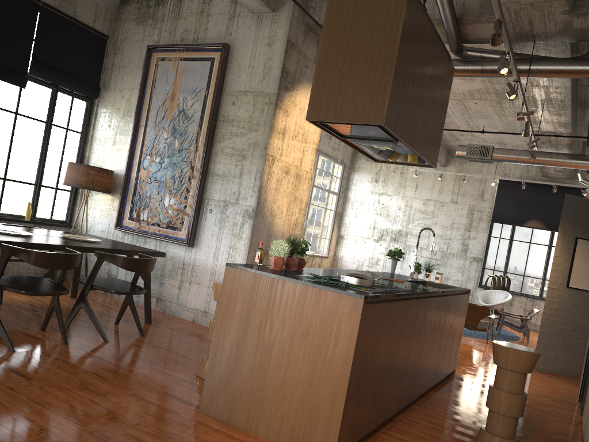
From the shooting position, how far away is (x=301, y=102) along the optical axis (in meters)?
7.88

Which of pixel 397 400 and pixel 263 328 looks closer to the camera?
pixel 263 328

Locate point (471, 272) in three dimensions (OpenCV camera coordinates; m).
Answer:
(5.74, 1.13, 16.49)

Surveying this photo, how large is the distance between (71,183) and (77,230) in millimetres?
1272

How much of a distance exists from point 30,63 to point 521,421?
8.53 metres

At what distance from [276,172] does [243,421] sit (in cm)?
432

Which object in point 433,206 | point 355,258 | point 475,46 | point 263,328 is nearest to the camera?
point 263,328

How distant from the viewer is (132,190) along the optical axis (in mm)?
8416

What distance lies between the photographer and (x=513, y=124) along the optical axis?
41.8ft

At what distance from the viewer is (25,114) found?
8051 mm

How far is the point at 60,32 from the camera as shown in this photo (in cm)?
825

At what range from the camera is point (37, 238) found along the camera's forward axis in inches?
231

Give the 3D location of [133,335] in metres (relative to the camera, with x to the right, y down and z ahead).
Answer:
(-1.98, 1.21, 6.26)

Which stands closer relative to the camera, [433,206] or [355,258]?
[433,206]

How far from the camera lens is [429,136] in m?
4.77

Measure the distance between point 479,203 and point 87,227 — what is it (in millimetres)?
12450

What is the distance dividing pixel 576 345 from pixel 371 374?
6661 mm

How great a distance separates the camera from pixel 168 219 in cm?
798

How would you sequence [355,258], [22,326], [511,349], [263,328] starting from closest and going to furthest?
[263,328] < [511,349] < [22,326] < [355,258]

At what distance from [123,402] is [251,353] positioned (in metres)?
1.12

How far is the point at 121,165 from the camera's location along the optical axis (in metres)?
8.67

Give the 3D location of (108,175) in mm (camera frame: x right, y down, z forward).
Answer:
(-3031, -1007, 8331)

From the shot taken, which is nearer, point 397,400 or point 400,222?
point 397,400
